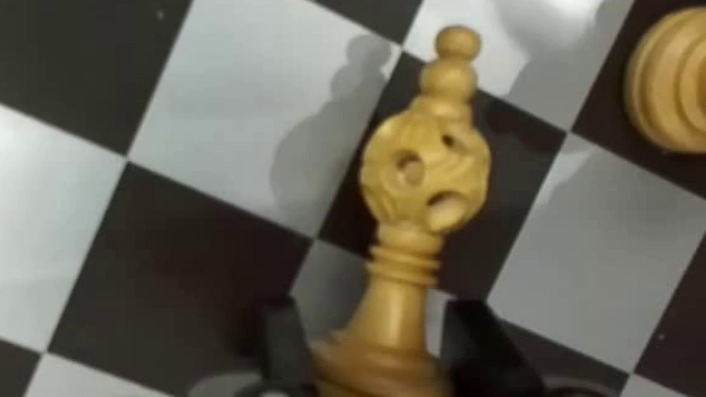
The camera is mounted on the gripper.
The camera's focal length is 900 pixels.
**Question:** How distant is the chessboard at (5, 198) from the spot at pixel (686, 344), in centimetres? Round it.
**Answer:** Roughly 15 centimetres.

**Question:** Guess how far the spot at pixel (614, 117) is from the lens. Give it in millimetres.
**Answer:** Roughly 192 millimetres.

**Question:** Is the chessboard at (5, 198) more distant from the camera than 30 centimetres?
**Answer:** No.

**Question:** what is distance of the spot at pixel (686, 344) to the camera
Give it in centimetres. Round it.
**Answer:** Roughly 21 centimetres.

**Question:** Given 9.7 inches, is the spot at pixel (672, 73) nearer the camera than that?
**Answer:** Yes.

